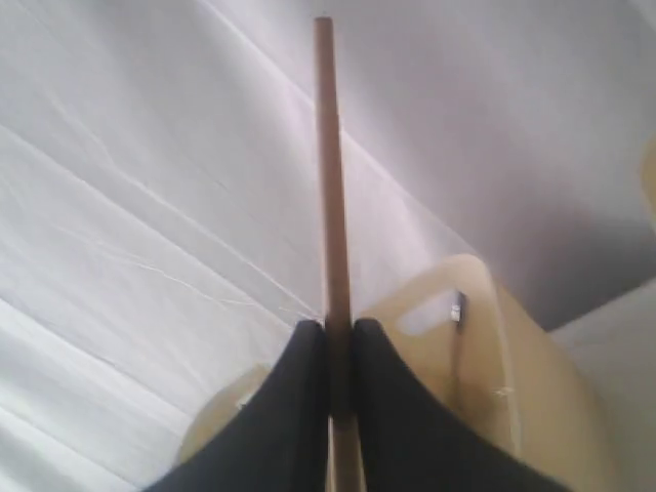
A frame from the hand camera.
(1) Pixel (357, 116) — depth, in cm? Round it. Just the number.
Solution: 47
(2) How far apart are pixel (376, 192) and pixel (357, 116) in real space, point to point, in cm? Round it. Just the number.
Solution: 8
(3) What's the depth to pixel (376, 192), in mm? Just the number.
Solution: 514
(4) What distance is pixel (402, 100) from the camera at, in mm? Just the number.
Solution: 458
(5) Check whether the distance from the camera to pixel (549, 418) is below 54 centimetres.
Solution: yes
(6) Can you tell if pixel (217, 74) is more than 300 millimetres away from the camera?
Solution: yes
